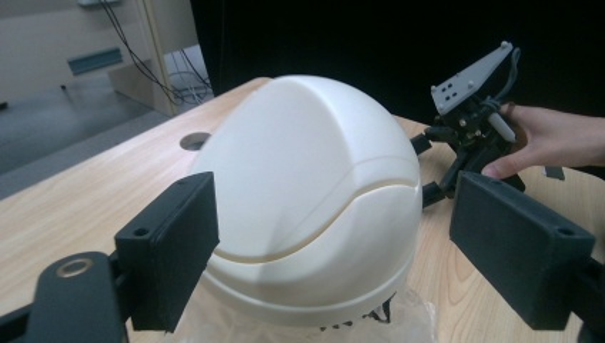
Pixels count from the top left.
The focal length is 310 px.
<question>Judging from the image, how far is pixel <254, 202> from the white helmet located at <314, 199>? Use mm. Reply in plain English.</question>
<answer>Taking depth into account, pixel <254, 202> and the white helmet located at <314, 199> are 31 mm apart.</answer>
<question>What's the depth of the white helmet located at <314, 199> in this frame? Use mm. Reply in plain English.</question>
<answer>The distance between the lens and the white helmet located at <314, 199> is 127 mm.</answer>
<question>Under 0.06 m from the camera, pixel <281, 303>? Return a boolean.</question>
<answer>False</answer>
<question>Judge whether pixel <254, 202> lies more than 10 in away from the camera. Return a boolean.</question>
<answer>False</answer>
